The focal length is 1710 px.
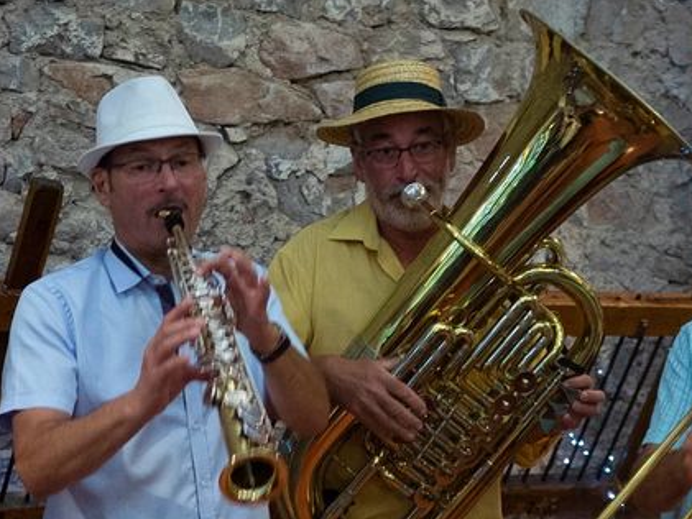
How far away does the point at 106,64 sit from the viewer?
166 inches

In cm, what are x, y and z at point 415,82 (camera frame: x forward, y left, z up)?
(348, -14, 36)

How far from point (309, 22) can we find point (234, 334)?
1.88m

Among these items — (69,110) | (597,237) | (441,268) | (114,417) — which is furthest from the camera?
(597,237)

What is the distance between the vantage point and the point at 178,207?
3.01m

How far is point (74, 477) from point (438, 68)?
88.1 inches

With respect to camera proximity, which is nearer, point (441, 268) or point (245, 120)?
point (441, 268)

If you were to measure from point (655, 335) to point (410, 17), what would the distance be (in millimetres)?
1093

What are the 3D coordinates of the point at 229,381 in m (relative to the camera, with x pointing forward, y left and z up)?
(2.68, 0.18, -0.19)

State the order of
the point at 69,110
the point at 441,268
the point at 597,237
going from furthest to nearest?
the point at 597,237 → the point at 69,110 → the point at 441,268

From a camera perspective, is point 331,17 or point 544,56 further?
point 331,17

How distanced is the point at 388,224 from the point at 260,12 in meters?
1.19

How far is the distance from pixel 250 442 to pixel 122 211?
61 cm

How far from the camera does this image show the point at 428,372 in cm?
326

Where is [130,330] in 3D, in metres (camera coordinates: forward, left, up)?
(2.99, 0.37, -0.12)

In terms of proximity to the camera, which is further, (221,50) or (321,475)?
(221,50)

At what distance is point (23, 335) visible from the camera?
2894 millimetres

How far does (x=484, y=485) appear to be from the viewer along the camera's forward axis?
11.0 feet

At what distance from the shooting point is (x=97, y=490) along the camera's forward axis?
2.92 m

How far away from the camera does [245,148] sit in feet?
14.5

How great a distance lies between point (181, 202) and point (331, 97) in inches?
61.1

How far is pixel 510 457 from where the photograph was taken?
338 centimetres

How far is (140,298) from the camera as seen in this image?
302 centimetres
